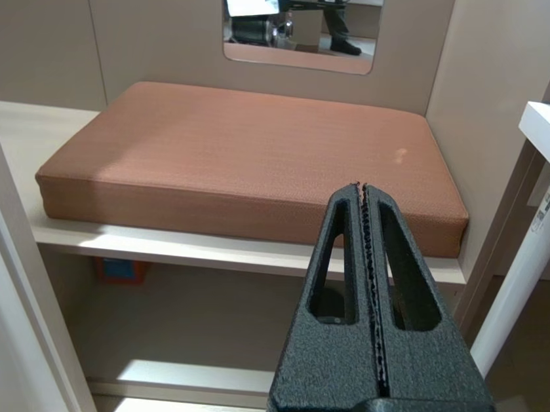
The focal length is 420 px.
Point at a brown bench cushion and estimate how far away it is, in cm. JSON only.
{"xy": [202, 160], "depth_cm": 70.4}
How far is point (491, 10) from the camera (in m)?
0.674
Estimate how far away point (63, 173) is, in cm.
64.0
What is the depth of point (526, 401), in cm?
98.5
